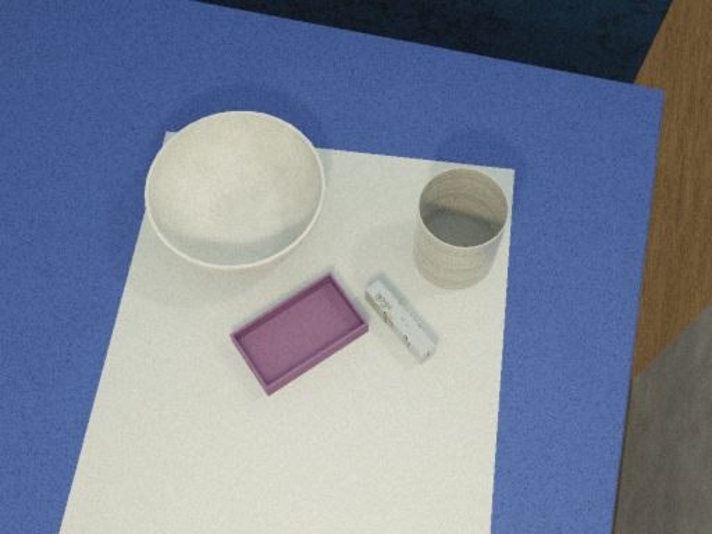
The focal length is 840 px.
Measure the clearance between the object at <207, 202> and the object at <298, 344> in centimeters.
3.0
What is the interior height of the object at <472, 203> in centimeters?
8.6
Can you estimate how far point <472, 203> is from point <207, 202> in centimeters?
24.8
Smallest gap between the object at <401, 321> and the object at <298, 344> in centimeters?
1.5
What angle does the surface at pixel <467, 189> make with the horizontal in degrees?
90
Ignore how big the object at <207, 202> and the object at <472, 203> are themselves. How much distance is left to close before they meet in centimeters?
8.1
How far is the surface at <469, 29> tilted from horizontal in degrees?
90
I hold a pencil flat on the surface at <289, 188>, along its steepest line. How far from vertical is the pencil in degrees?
50
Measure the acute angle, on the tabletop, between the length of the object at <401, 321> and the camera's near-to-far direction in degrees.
36
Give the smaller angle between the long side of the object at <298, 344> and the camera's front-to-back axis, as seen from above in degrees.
57
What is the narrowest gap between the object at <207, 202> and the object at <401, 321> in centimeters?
6.7
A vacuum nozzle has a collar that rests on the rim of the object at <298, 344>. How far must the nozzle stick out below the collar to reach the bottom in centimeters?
1.7
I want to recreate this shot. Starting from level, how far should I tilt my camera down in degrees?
66
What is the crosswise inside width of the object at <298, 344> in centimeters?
5.5
